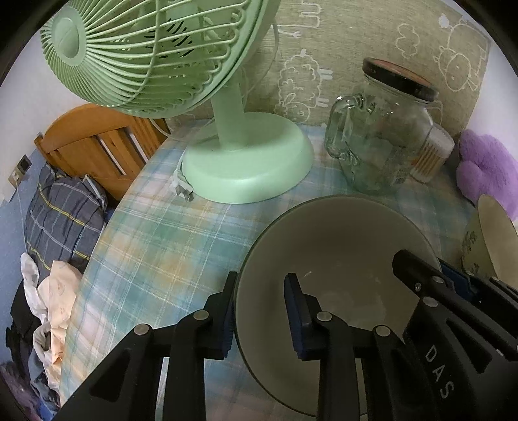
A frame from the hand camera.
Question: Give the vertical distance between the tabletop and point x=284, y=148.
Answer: approx. 0.8 inches

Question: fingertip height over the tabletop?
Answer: approx. 1.4 inches

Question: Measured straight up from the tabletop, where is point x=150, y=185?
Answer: approx. 0.0 inches

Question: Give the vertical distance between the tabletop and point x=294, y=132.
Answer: approx. 0.8 inches

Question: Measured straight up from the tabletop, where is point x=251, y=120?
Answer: approx. 0.9 inches

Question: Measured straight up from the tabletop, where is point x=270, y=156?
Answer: approx. 0.7 inches

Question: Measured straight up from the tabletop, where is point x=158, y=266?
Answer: approx. 0.0 inches

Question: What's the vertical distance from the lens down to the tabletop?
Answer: approx. 6.5 inches

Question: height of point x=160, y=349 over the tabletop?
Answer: approx. 3.5 inches

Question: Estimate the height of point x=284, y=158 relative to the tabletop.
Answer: approx. 0.7 inches

